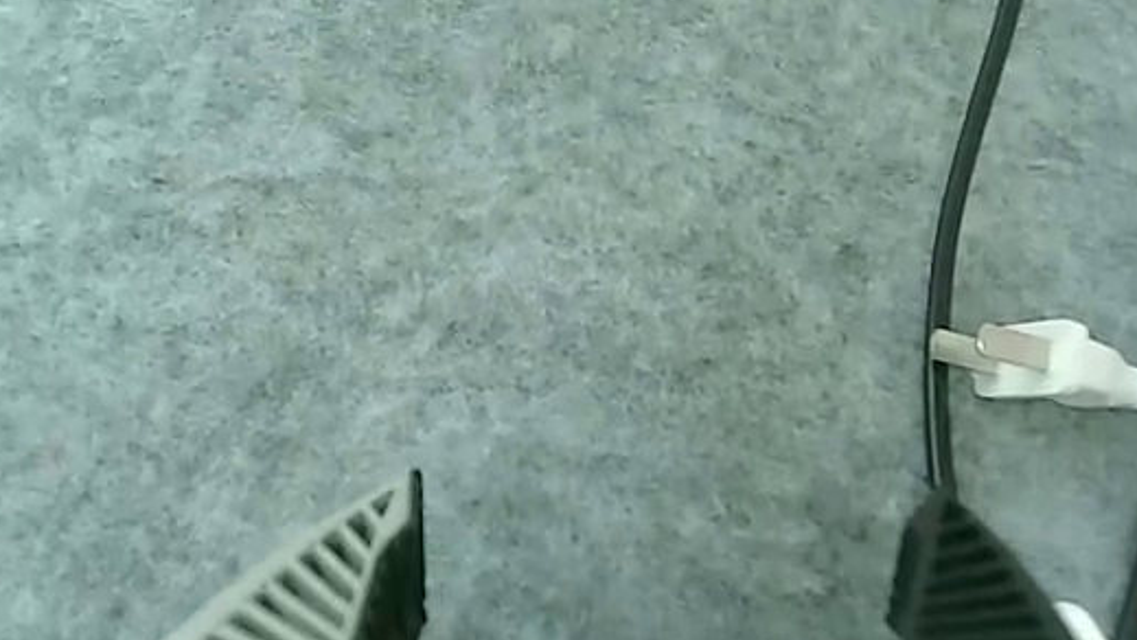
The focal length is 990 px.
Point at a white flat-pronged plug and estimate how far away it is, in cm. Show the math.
Pixel: (1054, 367)
Endpoints: (1058, 402), (1065, 321)
Span in pixels = √((1065 − 1058)² + (402 − 321)²) = 81 px
True span ≈ 1.6 cm
Depth = focal length × true span / span in pixels = 990 × 1.6 / 81 = 19.6 cm
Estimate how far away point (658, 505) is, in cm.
18.2
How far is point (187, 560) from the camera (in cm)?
16.4
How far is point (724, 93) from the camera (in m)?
0.23
